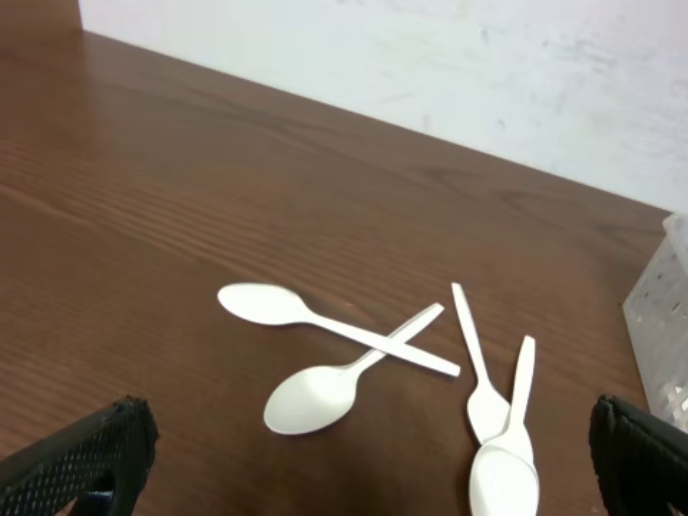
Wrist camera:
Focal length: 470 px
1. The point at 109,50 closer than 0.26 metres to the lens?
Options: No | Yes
No
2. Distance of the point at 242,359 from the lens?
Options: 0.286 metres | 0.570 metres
0.286 metres
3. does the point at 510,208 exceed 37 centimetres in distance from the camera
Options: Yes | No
Yes
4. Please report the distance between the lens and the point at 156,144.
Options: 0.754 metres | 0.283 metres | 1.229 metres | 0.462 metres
0.462 metres
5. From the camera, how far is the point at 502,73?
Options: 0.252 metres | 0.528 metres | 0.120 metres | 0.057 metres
0.528 metres
